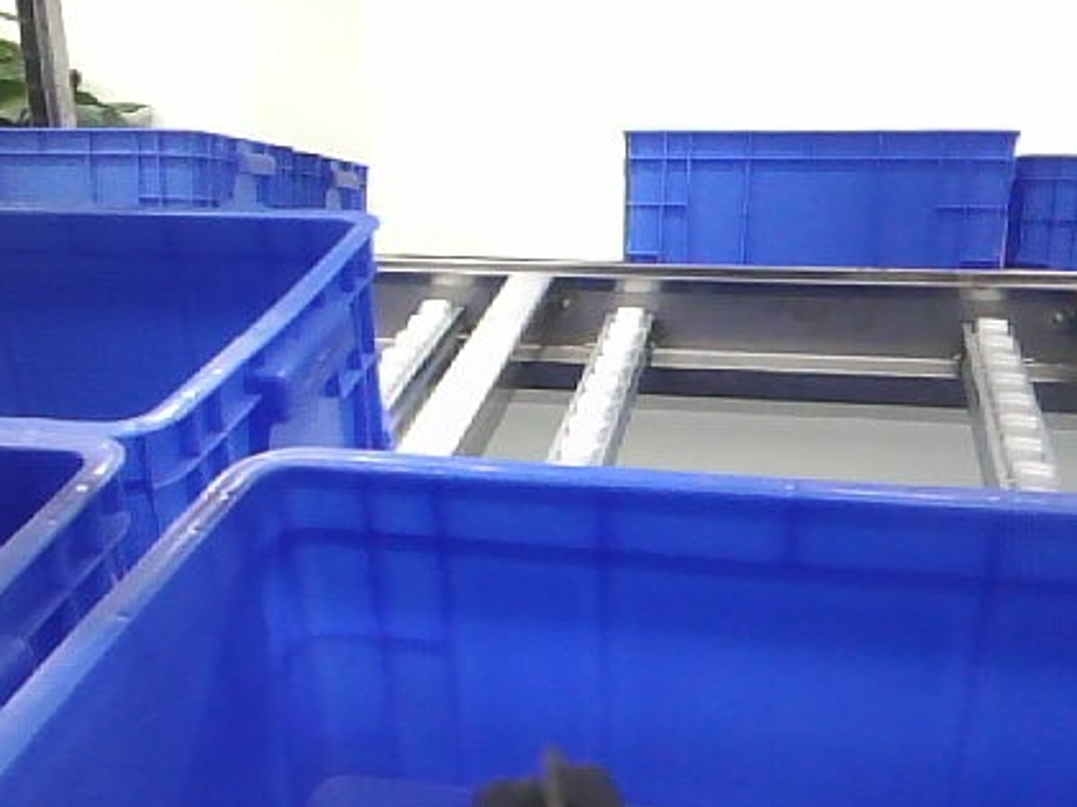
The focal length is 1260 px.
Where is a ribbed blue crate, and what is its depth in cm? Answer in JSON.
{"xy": [714, 195], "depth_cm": 149.5}
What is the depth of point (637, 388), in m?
1.069
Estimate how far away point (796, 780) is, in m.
0.518
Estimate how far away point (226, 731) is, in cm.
47.3
